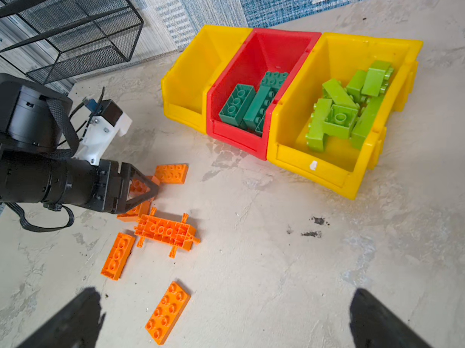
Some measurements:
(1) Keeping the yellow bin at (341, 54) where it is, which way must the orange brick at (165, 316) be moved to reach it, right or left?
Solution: right
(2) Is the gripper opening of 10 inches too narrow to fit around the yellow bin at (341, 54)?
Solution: no
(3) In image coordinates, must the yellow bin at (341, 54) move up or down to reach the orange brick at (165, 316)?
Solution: down
